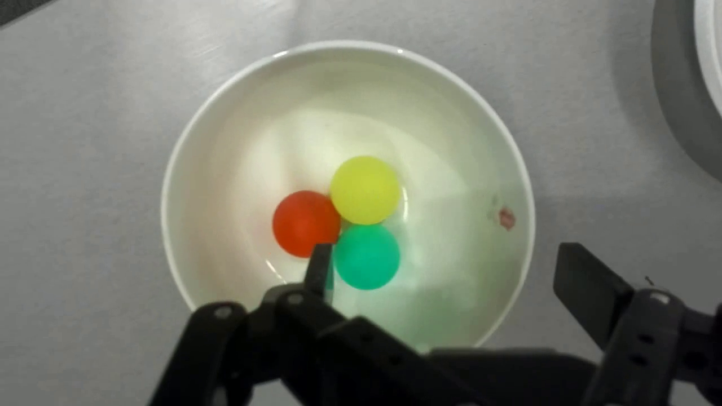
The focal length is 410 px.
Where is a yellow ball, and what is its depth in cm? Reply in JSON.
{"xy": [365, 190], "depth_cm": 22.7}
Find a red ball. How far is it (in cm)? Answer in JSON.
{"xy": [306, 224], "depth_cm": 22.8}
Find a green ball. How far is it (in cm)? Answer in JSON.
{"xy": [367, 257], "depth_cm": 23.7}
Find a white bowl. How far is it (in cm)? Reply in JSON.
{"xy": [450, 219], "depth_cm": 25.1}
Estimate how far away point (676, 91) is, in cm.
24.4
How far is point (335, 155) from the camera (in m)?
0.25
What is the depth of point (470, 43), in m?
0.24
